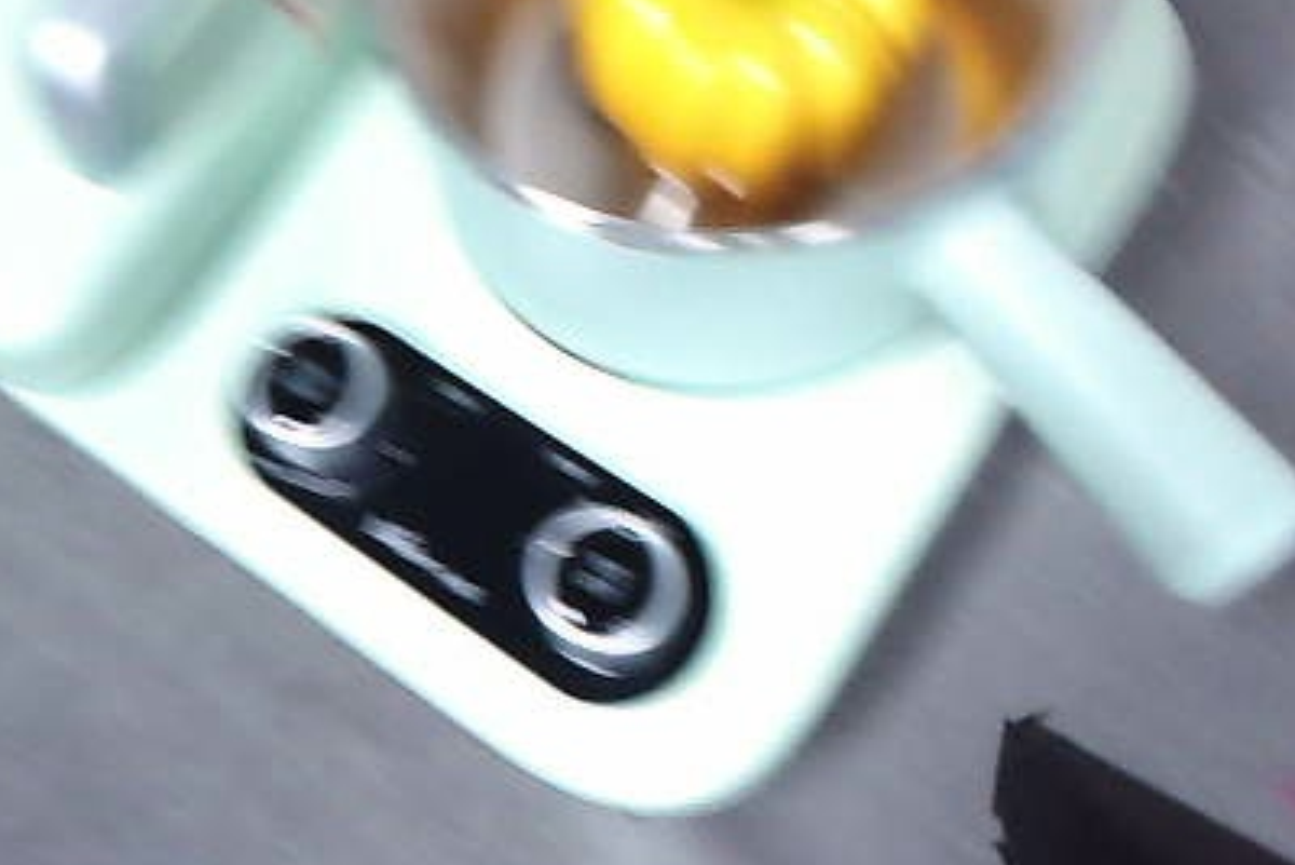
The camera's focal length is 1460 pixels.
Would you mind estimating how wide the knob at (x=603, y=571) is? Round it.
about 0.04 m

